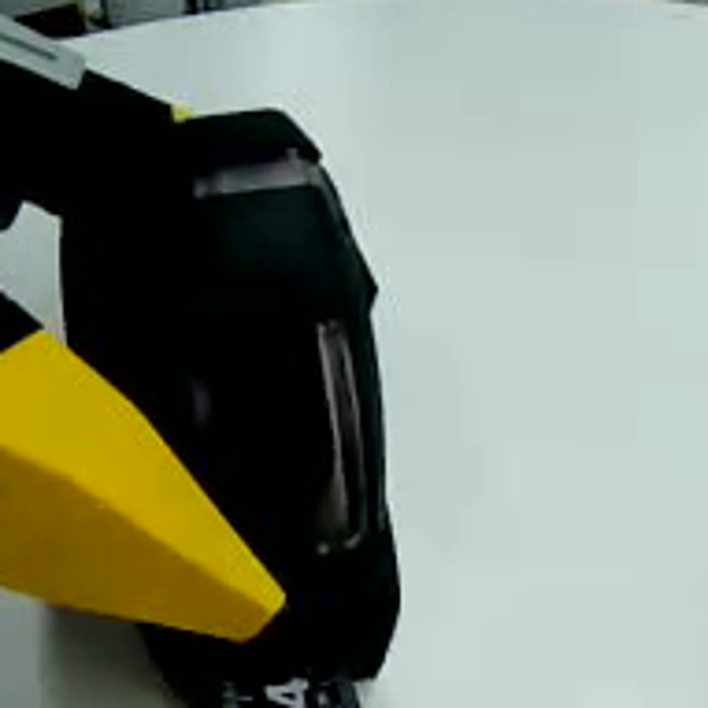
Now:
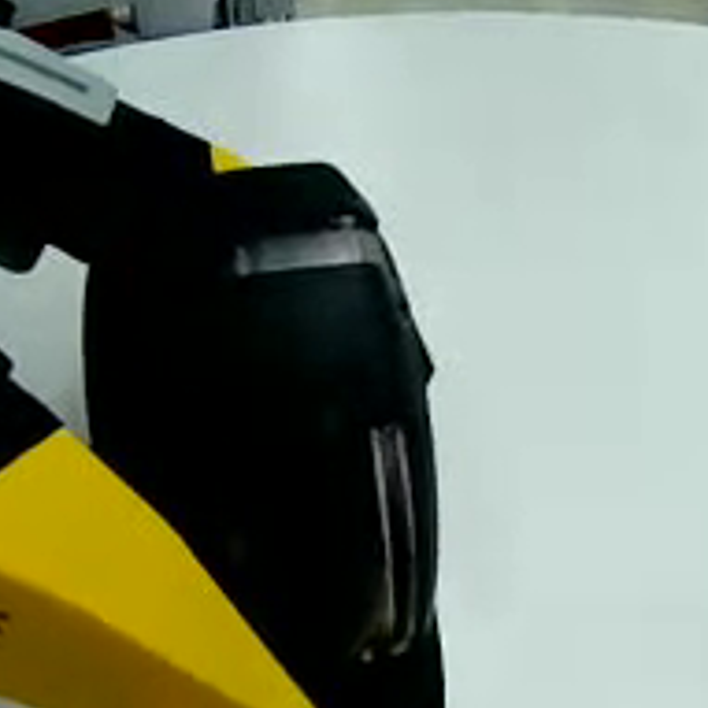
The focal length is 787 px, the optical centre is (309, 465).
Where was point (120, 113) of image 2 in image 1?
[88, 79]
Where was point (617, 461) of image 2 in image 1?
[582, 409]
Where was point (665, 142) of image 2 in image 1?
[628, 113]
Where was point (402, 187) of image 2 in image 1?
[369, 160]
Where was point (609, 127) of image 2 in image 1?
[573, 100]
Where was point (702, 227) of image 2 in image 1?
[664, 192]
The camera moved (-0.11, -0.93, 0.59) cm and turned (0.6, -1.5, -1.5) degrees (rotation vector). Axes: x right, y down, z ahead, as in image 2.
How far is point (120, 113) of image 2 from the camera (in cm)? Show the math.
In image 1: (88, 79)
Lens distortion: too large to triangulate
Depth ≈ 14.4 cm
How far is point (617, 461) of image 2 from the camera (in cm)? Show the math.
In image 1: (582, 409)
Lens distortion: too large to triangulate
Depth ≈ 18.0 cm
